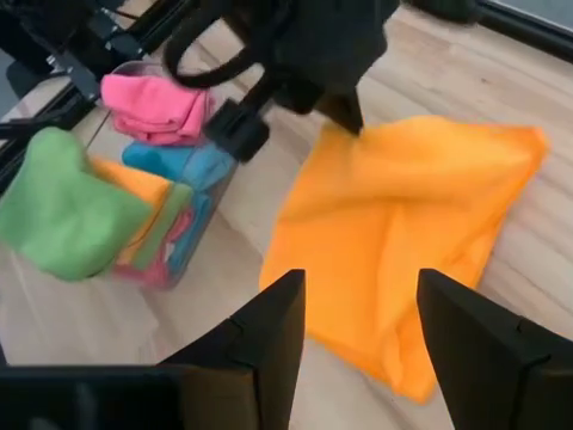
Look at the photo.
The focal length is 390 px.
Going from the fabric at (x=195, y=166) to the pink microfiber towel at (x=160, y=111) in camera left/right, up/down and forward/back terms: 0.034 m to the left, 0.060 m up and 0.018 m back.
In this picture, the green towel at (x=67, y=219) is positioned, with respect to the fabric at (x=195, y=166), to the left.
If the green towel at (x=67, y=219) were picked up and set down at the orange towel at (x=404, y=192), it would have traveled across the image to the right.
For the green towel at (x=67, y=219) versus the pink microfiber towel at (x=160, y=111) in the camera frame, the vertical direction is down.
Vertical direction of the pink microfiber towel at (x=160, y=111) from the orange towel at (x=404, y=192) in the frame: up
